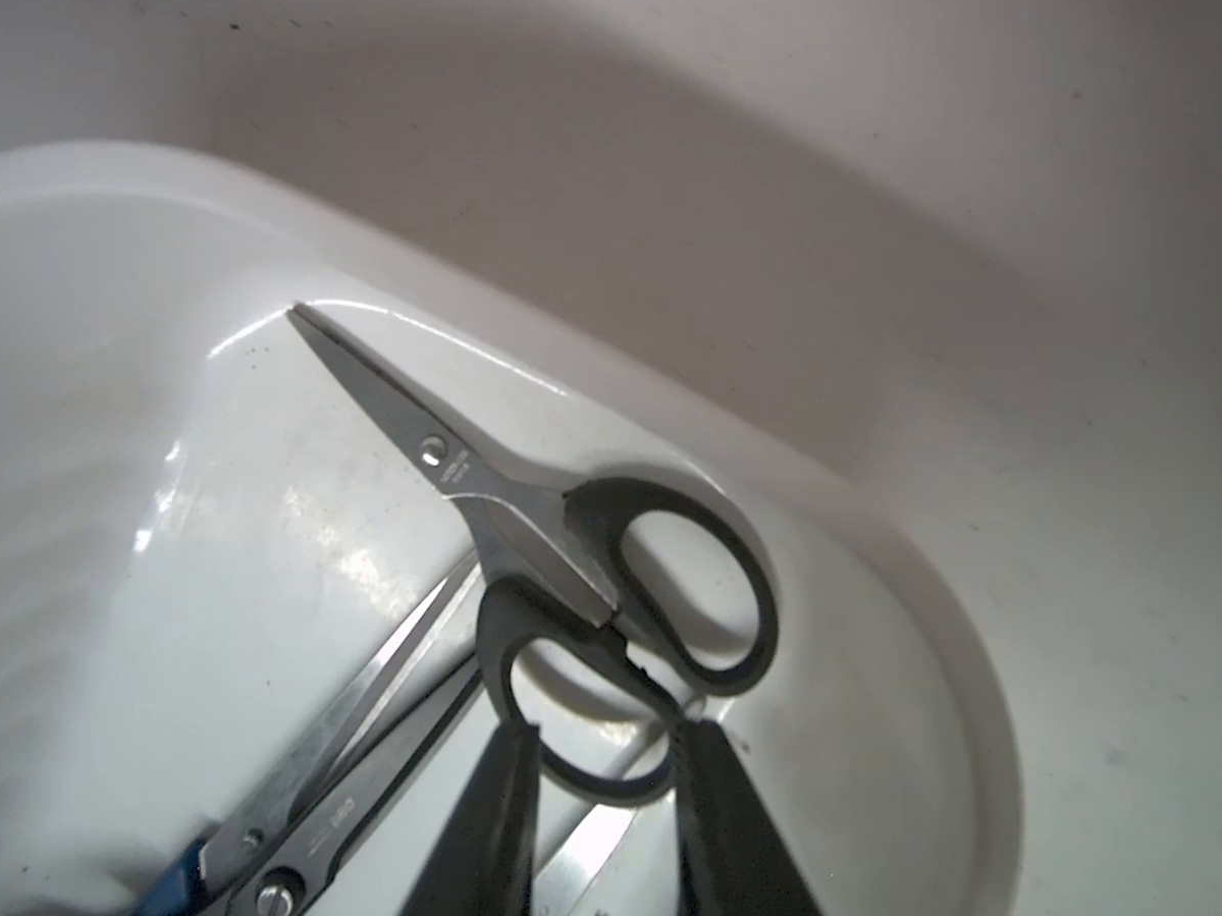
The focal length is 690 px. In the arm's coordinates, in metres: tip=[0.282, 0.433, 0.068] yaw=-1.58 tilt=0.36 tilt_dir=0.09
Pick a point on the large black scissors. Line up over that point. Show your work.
Large black scissors: at (579, 520)
Spot straight below the gripper: (605, 603)
Error right in the image ≈ -0.006 m
Error up in the image ≈ 0.016 m
Image right, in the arm's axes = (cos(yaw), sin(yaw)) = (cos(-1.58), sin(-1.58)) = (-0.009, -1.000)
Image up, in the arm's axes = (-sin(yaw), cos(yaw)) = (1.000, -0.009)
Move = error right * image right + error up * image up = -0.006 * (-0.009, -1.000) + 0.016 * (1.000, -0.009) = (0.016, 0.006) m
Goal = tip + move = (0.282, 0.433) + (0.016, 0.006) = (0.298, 0.439) m
Length of the move = sqrt(0.016^2 + 0.006^2) = 0.017 m
Lined up already (within 0.02 m)? 0.017 < 0.02, so yes
